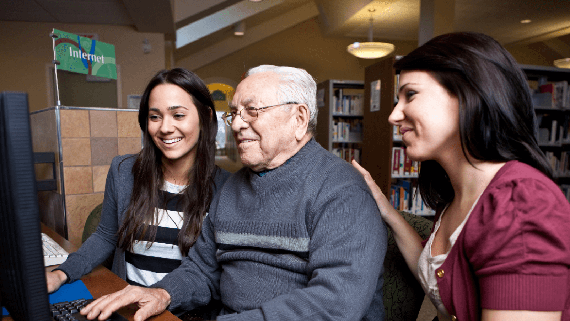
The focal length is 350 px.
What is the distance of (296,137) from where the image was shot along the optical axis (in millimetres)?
1080

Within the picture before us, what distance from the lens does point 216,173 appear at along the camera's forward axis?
1.50m

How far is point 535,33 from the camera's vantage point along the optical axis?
8.09 meters

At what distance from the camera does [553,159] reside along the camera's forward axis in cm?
399

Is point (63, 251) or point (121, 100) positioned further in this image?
point (121, 100)

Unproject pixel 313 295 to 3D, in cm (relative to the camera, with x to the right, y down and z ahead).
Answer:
(7, 32, 83)

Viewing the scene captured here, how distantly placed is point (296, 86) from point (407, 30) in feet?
26.7

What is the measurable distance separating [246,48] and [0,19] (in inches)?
193

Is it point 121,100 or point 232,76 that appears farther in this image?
point 232,76

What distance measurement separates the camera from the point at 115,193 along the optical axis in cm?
143

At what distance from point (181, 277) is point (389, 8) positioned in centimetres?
659

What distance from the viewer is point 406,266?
1.13 m

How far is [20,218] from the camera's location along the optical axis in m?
0.43

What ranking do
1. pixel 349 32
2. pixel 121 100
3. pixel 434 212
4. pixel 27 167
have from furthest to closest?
pixel 349 32, pixel 121 100, pixel 434 212, pixel 27 167

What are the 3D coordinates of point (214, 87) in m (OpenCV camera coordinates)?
(-1.91, -1.99, 9.54)

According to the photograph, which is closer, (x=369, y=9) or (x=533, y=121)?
(x=533, y=121)

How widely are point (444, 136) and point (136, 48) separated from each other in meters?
5.71

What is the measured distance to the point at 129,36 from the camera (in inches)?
216

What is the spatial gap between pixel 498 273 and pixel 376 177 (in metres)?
3.29

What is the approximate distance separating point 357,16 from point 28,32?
5.66m

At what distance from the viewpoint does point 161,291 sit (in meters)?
1.05

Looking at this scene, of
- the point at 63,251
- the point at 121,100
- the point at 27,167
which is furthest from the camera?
the point at 121,100

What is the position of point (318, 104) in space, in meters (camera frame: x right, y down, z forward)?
(0.46, -0.77, 4.82)
